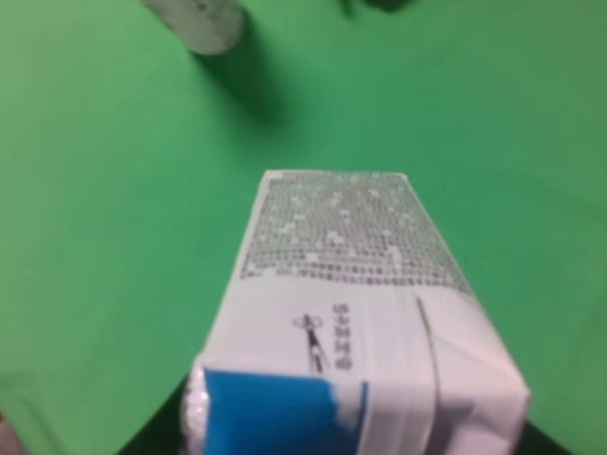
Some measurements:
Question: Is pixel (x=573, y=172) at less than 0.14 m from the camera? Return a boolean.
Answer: false

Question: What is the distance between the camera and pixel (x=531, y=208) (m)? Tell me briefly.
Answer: 0.338 m or so.

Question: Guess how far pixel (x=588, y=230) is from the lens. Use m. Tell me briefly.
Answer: Roughly 0.327 m.

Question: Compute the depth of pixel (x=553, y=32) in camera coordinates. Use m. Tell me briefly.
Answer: That's 0.360 m.

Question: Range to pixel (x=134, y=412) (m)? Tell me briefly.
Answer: I'd estimate 0.376 m.

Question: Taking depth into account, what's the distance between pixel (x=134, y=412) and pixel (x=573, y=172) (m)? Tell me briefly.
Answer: Best guess: 0.297 m.

